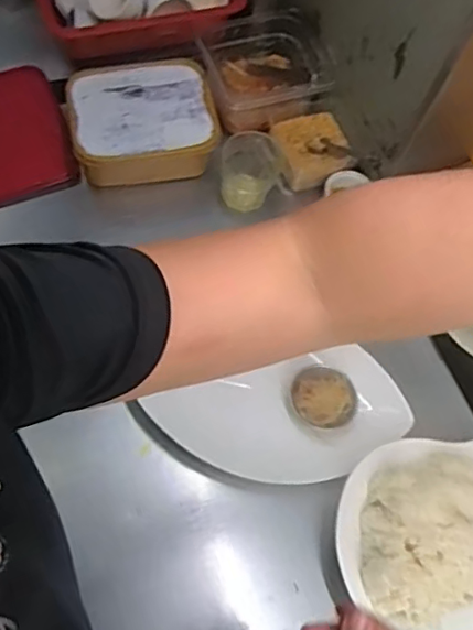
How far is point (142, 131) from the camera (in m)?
0.850
